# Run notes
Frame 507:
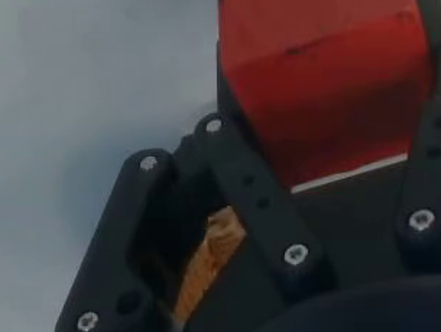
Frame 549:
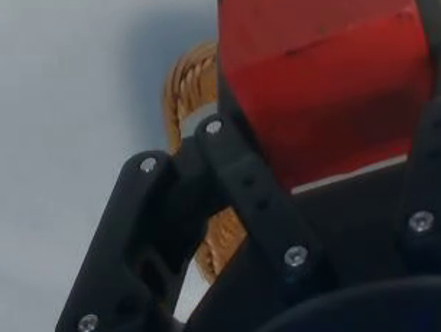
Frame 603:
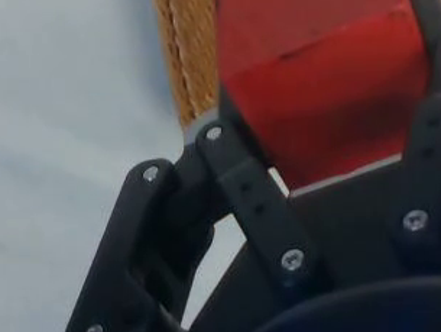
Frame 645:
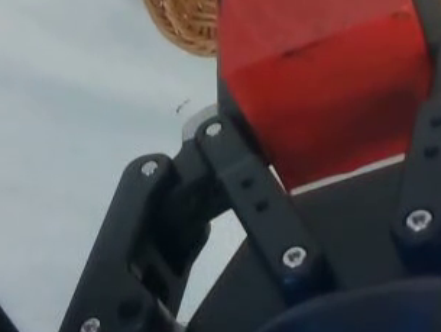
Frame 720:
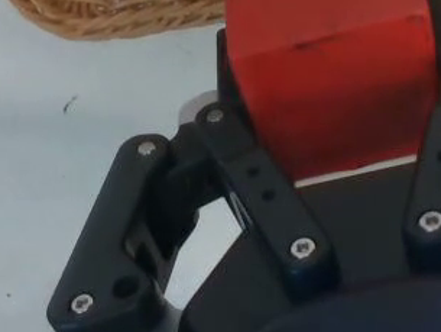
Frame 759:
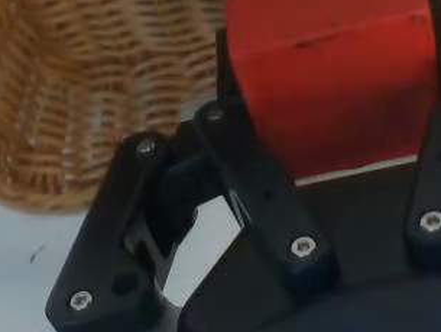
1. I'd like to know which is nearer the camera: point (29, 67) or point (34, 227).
point (29, 67)
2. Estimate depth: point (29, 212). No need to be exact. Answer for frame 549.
~595 mm
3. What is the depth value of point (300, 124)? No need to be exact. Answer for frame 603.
~185 mm
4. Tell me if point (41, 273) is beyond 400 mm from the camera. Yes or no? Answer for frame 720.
yes
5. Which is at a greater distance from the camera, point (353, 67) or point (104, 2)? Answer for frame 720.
point (104, 2)
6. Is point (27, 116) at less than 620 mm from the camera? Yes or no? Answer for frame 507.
yes
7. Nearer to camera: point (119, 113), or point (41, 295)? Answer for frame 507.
point (119, 113)
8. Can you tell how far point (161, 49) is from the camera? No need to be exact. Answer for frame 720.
~483 mm
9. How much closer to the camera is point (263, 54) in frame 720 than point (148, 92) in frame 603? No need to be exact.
430 mm
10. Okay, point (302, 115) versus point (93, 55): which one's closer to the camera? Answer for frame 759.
point (302, 115)
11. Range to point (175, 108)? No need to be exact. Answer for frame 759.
~343 mm
